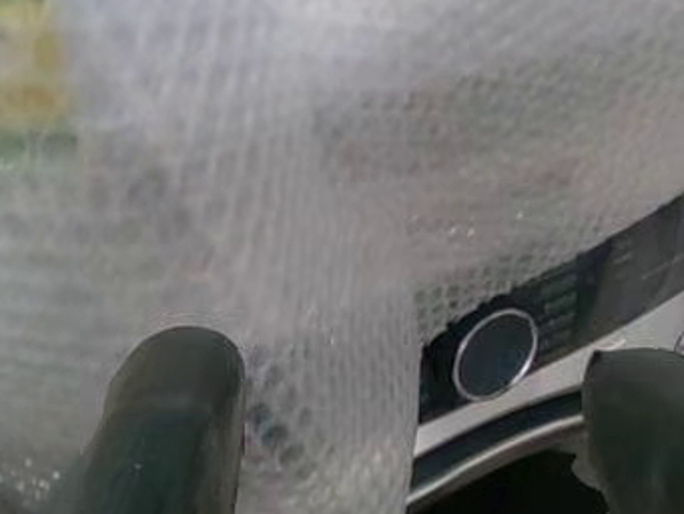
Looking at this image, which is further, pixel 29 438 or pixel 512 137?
pixel 512 137

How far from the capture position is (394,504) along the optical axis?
0.250m

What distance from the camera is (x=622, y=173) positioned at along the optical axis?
0.323 metres

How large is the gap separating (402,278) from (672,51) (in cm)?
11.6

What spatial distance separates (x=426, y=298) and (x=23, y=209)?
196mm

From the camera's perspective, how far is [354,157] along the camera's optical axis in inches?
9.09

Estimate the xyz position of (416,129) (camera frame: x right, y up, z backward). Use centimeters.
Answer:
(2.2, 3.7, -23.9)

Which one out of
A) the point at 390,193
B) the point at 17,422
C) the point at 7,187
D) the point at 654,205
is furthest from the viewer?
the point at 654,205

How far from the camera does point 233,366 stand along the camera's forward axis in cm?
9.2

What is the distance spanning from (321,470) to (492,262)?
14.4cm

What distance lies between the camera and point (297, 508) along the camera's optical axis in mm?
215

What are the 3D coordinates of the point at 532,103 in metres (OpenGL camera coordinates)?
(0.060, 0.048, -0.258)

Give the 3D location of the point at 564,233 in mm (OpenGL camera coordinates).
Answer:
(95, 9, -345)

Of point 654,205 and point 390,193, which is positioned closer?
point 390,193

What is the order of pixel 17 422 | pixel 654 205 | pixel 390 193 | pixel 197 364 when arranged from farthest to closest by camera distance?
pixel 654 205 → pixel 390 193 → pixel 17 422 → pixel 197 364

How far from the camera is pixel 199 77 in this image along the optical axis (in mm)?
159

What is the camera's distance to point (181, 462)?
68 mm

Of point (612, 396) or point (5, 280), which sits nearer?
point (612, 396)

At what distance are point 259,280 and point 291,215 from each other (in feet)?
0.064

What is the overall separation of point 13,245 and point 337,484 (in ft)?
0.370

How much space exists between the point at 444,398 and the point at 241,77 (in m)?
0.261

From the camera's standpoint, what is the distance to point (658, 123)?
0.991ft

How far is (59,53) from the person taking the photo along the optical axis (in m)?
0.138
